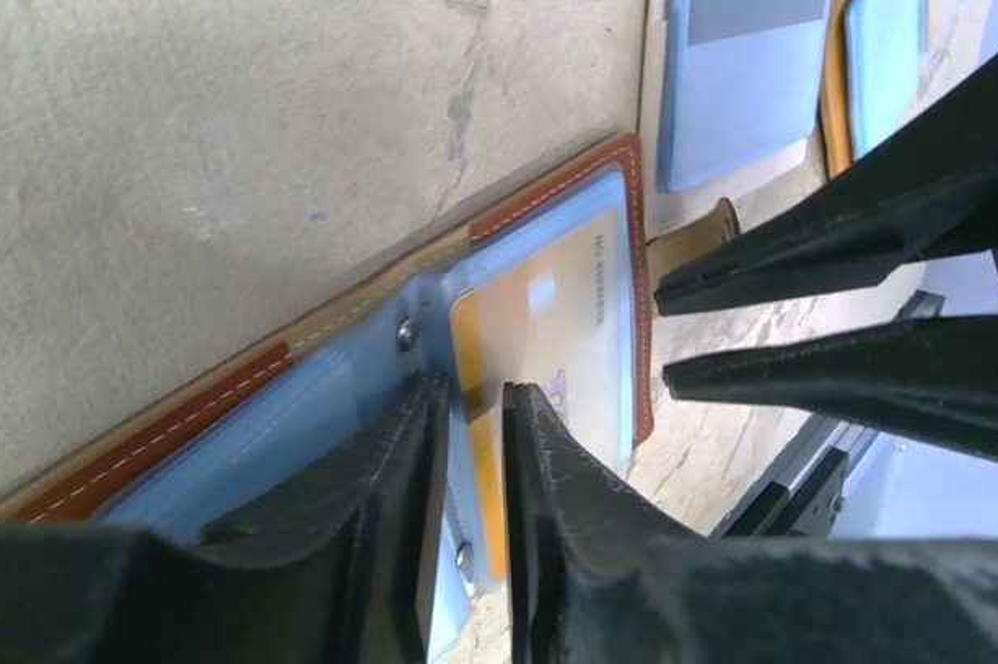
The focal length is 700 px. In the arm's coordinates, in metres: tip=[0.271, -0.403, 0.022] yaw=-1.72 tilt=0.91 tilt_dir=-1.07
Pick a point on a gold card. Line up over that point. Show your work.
Gold card: pixel (536, 321)
Spot straight below the gripper: (465, 390)
Offset right in the picture ≈ 0.022 m
Offset up in the picture ≈ 0.009 m
Picture right, in the arm's axes = (cos(yaw), sin(yaw)) = (cos(-1.72), sin(-1.72)) = (-0.149, -0.989)
Picture up, in the arm's axes = (-sin(yaw), cos(yaw)) = (0.989, -0.149)
Move = offset right × picture right + offset up × picture up = 0.022 × (-0.149, -0.989) + 0.009 × (0.989, -0.149) = (0.006, -0.023) m
Goal = tip + move = (0.271, -0.403) + (0.006, -0.023) = (0.277, -0.426) m
Length of the move = √(0.006² + (-0.023)²) = 0.024 m
Already lined up (within 0.02 m)? 0.024 ≥ 0.02, so no
